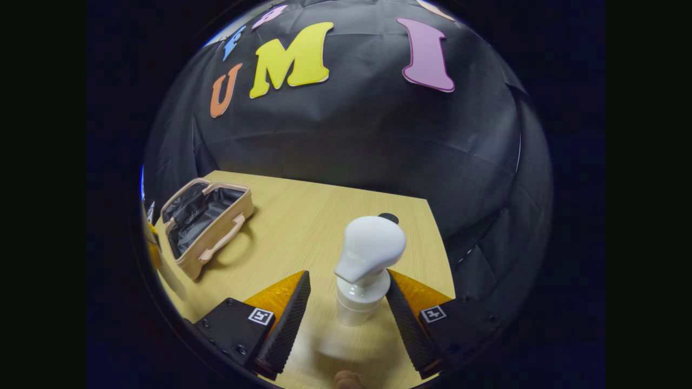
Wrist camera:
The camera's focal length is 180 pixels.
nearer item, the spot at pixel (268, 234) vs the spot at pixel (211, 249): the spot at pixel (211, 249)
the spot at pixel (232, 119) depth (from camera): 584 mm
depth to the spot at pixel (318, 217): 462 mm
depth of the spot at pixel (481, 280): 618 mm
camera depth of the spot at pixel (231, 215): 356 mm
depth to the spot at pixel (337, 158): 591 mm
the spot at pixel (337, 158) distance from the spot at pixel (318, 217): 265 mm
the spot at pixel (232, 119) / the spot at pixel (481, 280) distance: 1477 mm
